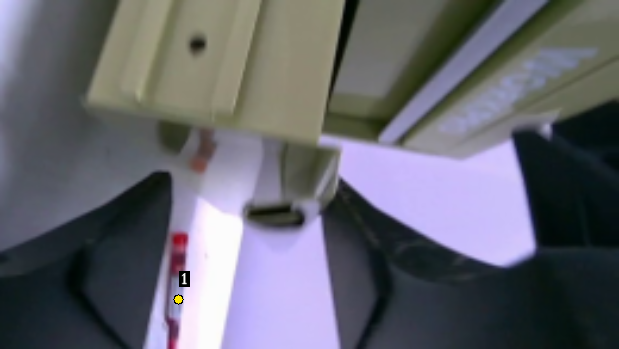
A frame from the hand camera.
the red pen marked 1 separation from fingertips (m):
0.169
